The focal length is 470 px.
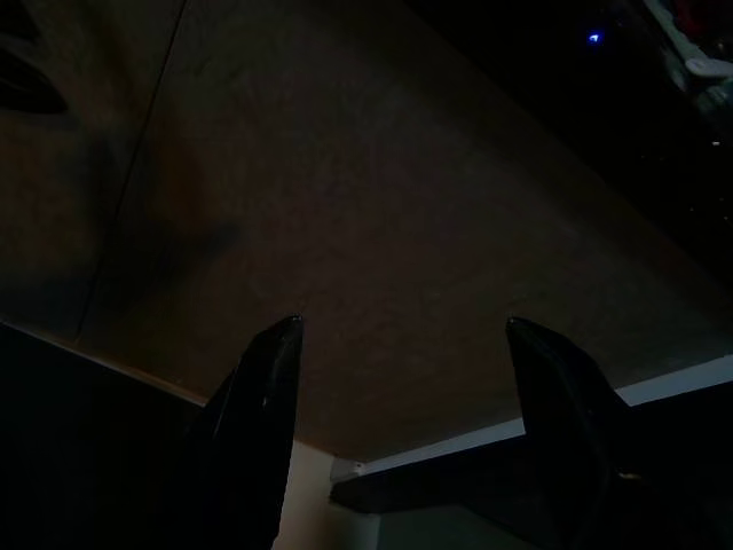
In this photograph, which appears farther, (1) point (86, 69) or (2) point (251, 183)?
(2) point (251, 183)

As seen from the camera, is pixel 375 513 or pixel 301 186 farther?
pixel 375 513

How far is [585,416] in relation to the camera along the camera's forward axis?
0.248 feet

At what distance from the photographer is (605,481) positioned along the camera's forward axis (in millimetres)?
69

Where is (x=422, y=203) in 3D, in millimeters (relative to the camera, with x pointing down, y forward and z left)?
(-52, 382, -43)

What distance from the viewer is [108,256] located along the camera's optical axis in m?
0.51

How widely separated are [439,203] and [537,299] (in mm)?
140

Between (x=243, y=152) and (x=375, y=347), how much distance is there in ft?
0.91

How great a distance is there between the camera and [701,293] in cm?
38.8

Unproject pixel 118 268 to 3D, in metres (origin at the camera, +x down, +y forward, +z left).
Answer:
(0.003, 0.526, 0.287)

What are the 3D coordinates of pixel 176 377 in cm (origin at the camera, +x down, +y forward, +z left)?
(18.0, 74.3, 31.1)

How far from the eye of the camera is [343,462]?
85.4 centimetres

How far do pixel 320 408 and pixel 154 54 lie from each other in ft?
1.82

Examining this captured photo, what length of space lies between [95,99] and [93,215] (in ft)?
0.49

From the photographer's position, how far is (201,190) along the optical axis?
41.5cm

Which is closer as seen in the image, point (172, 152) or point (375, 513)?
point (172, 152)

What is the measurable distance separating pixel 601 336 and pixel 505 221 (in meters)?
0.17

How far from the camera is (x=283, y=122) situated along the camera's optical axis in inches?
13.83

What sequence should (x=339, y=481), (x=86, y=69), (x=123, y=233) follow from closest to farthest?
(x=86, y=69) → (x=123, y=233) → (x=339, y=481)

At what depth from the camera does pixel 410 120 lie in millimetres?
333

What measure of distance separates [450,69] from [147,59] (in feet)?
0.69

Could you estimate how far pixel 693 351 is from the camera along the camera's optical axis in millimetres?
440

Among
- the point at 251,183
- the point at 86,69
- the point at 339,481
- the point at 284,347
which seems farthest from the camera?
the point at 339,481
